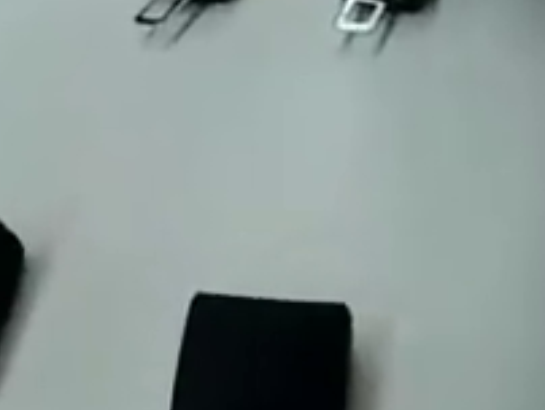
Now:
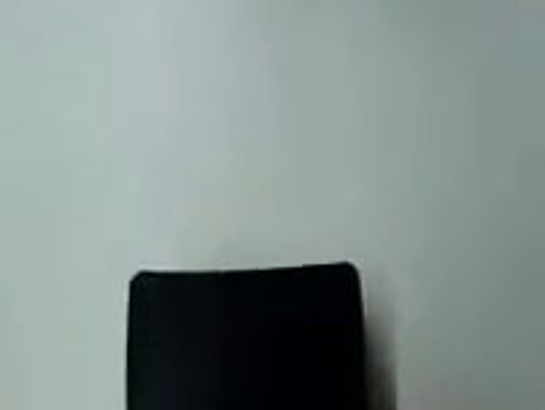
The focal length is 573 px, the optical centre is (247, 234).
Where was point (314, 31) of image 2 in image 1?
[419, 159]
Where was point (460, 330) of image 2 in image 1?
[454, 407]
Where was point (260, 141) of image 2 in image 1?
[352, 231]
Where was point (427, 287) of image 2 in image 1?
[440, 368]
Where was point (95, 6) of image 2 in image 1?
[261, 95]
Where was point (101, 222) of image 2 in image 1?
[219, 254]
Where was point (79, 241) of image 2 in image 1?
[198, 262]
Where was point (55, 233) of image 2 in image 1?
[182, 251]
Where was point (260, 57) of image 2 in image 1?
[372, 169]
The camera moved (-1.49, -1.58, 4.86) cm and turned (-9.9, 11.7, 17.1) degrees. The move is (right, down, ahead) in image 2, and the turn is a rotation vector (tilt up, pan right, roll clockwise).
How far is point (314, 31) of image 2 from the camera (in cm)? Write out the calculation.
In image 1: (419, 159)
Lens distortion: too large to triangulate
Depth: about 17.5 cm
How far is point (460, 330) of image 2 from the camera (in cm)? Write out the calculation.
In image 1: (454, 407)
Lens distortion: too large to triangulate
Depth: about 13.7 cm
